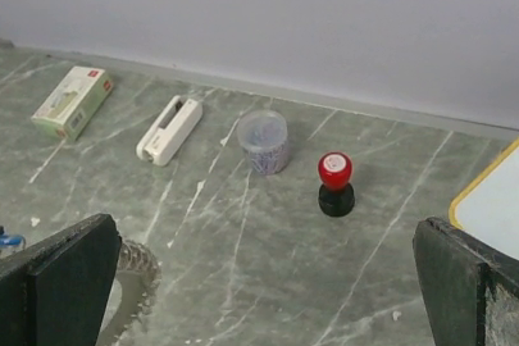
Query: How wide is the white clip, so I know how far to open the claw? Say it as you would aloud.
Result: four centimetres
Query: Estimate the distance from the camera to the white clip. Say it as you would aloud.
Result: sixty-three centimetres
Query: Estimate the true distance between the green-white box at <63, 115> and the white clip at <156, 148>. Say it as you would aloud.
Result: fifteen centimetres
Query: how wide the green-white box is? Say it as you would aloud.
Result: seven centimetres
Query: Let me know the depth of the green-white box. Say it as you would aloud.
Result: sixty-seven centimetres
Query: How much length does the white clip have? Say it as you would aloud.
Result: ten centimetres
